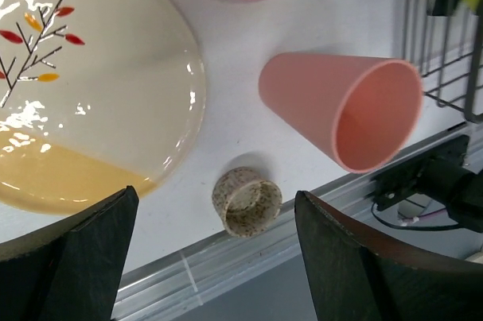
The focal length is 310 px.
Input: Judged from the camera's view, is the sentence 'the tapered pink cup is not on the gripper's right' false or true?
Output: false
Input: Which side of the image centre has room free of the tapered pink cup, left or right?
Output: left
